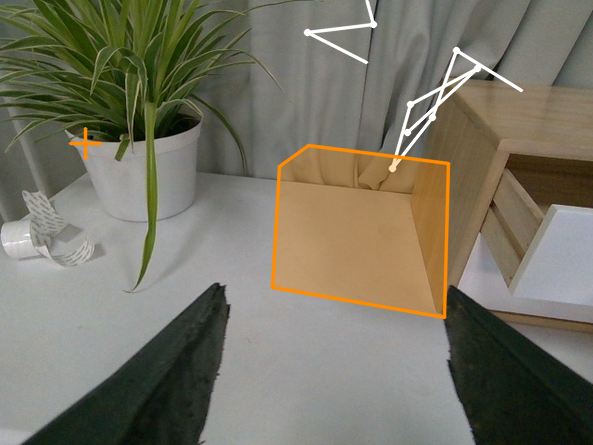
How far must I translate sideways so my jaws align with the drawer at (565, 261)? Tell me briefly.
17.7 cm right, roughly.
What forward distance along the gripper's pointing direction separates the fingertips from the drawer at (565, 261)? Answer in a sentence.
I'd say 13.0 cm.
